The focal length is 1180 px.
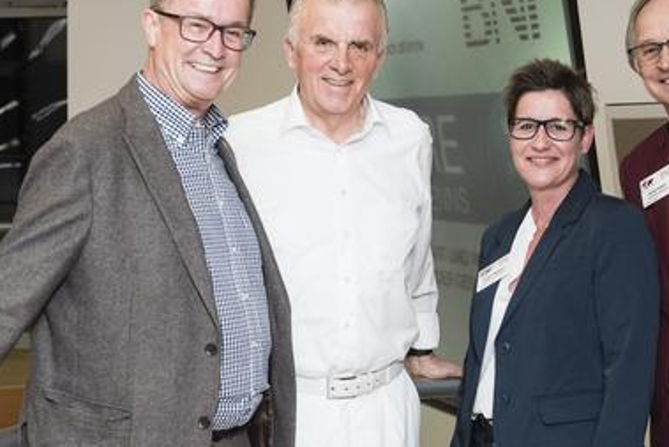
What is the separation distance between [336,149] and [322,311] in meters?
0.34

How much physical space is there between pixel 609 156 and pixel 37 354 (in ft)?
8.60

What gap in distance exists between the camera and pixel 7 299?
1.71 metres

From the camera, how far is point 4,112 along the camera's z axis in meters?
10.2

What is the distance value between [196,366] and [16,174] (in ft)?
29.0

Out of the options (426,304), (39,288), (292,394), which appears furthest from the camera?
(426,304)

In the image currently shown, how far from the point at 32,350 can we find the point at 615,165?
2549 millimetres

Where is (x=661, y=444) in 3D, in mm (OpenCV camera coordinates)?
(627, 423, 2228)

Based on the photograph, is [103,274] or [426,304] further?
[426,304]

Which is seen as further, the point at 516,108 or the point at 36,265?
the point at 516,108

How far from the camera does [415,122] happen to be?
2.60m

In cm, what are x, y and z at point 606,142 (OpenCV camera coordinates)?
(97, -29, 418)

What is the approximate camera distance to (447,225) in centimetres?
563

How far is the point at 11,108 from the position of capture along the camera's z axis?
10.2 metres

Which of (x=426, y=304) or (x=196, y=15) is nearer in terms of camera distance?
(x=196, y=15)

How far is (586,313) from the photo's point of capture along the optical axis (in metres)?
2.13

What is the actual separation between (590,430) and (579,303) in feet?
0.76

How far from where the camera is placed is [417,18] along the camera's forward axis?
17.1 ft

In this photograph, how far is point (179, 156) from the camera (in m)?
1.95

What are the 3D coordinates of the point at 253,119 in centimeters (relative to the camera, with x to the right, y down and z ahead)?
(-17, -22, 249)

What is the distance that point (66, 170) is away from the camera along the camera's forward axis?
5.77 feet

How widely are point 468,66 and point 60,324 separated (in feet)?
11.5

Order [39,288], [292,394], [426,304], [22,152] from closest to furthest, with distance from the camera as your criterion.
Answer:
1. [39,288]
2. [292,394]
3. [426,304]
4. [22,152]
